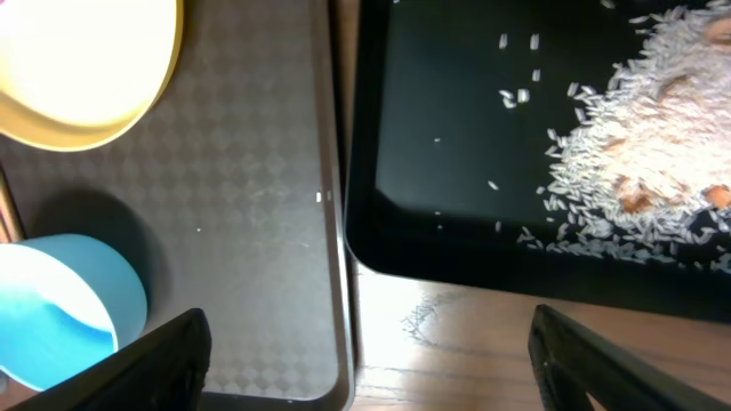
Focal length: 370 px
<question>how much do i slide the jaws over and up or down so they're lined up on the black tray at x=435, y=69
(in millimeters) Use a full sentence.</question>
<answer>To center the black tray at x=435, y=69 on the tool axis, the gripper moves 40mm to the right and 54mm up.</answer>
<question>In this picture, how far from the camera is the black tray at x=435, y=69? (in millimeters) Use a full sentence.</question>
<answer>The camera is separated from the black tray at x=435, y=69 by 204mm.</answer>
<question>To get my fingers lined up with the light-blue bowl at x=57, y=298, which way and how far do I move sideways? (in millimeters) Use a full sentence.</question>
<answer>Measured left/right from the fingertips, the light-blue bowl sits 247mm to the left.</answer>
